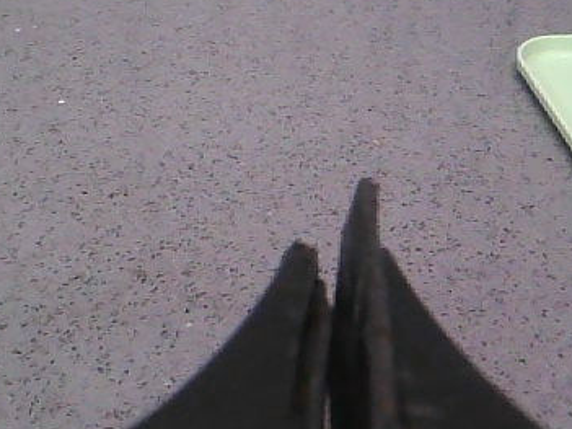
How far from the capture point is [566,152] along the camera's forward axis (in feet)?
1.469

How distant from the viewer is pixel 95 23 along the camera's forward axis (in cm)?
56.6

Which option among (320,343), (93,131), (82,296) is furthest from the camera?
(93,131)

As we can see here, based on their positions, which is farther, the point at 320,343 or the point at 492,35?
the point at 492,35

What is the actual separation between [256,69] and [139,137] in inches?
4.02

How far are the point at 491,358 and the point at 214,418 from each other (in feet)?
0.915

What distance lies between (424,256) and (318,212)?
0.059 metres

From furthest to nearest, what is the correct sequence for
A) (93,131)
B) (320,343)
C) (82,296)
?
(93,131), (82,296), (320,343)

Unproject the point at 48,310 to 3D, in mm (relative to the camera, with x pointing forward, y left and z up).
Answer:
(358, 101, -40)

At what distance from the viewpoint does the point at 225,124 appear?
1.538 ft

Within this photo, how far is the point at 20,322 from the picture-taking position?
353mm

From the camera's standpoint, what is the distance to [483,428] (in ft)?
0.237

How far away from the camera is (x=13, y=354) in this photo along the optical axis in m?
0.340

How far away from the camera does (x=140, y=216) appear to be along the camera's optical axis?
1.331 ft

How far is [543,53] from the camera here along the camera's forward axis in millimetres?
529

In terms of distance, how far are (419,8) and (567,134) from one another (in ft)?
0.656

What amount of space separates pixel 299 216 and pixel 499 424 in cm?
33.3

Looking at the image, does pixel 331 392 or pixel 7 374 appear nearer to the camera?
pixel 331 392

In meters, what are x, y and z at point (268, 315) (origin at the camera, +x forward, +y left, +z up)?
(0.097, 0.002, -0.012)

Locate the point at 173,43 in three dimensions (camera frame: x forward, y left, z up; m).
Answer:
(0.547, 0.077, 0.117)

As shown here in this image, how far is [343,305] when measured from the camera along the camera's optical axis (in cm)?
11.8

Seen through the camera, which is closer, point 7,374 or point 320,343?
point 320,343

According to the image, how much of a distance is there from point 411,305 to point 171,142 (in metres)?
0.368
